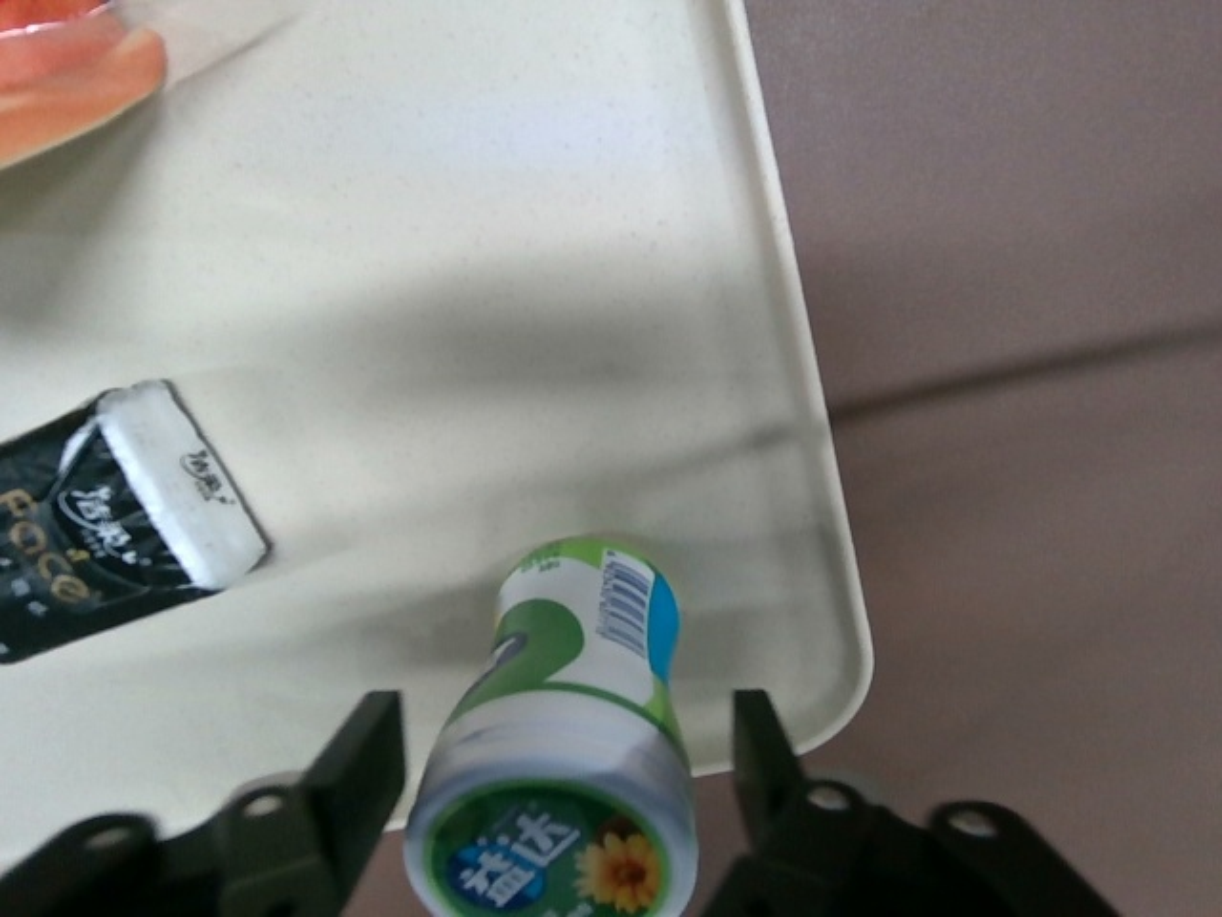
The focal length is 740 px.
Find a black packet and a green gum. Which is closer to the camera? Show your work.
Black packet: at (115, 514), depth ≈ 17.6 cm
Green gum: at (562, 746), depth ≈ 12.5 cm
Compare the depths: 12.5 < 17.6
Closer: green gum
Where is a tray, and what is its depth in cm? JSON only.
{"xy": [478, 249], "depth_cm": 17.2}
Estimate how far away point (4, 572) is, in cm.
18.1
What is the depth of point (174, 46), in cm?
15.8
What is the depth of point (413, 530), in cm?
20.1
